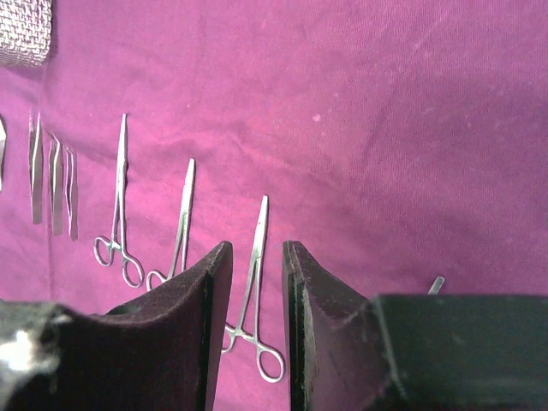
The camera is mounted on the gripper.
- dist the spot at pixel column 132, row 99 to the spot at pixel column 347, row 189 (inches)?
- Approximately 7.3 inches
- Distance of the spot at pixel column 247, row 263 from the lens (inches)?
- Approximately 9.4 inches
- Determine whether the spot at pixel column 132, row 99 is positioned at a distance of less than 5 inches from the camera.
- No
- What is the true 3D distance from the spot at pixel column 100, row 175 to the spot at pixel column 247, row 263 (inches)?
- Approximately 6.7 inches
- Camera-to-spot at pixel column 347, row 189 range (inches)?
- Approximately 7.5 inches
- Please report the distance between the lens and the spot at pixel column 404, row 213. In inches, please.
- Approximately 7.0 inches
